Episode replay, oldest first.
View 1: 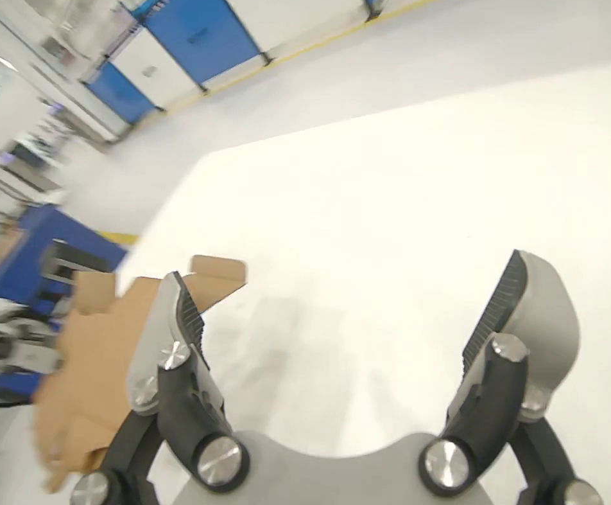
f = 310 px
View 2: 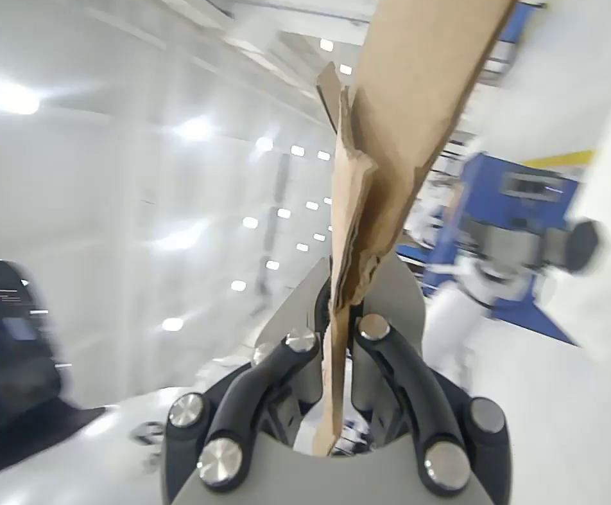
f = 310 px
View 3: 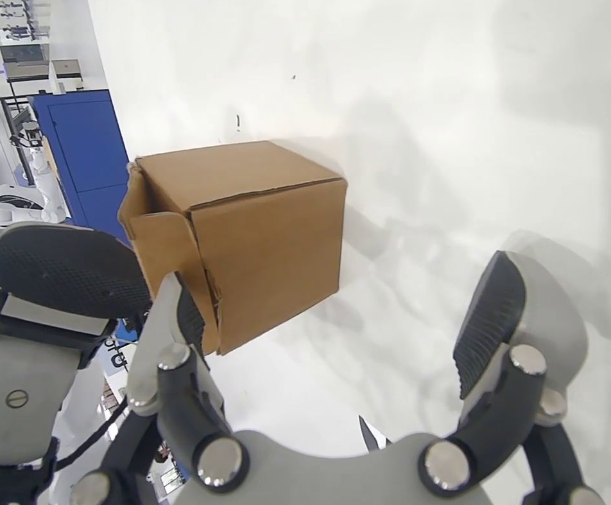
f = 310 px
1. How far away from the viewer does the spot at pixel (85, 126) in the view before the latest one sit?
311.4 cm
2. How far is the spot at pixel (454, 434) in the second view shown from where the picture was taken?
6.0 cm
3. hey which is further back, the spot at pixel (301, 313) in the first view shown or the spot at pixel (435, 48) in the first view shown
The spot at pixel (435, 48) in the first view shown
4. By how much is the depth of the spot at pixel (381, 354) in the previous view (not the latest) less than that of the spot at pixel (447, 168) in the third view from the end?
28.8 cm
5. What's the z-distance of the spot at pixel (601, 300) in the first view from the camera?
21.4 cm
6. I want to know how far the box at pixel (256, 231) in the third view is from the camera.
13.3 cm
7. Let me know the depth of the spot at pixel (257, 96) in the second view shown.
488.9 cm
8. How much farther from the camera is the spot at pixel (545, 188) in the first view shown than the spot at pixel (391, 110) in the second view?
20.9 cm
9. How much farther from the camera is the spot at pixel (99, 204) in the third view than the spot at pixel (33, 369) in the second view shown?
71.7 cm
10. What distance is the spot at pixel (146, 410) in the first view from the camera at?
7.9 cm
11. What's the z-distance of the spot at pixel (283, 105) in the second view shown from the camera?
539.6 cm
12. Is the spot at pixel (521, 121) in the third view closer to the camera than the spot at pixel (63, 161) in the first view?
Yes
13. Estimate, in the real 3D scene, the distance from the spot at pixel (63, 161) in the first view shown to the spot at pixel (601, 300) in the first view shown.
691.0 cm
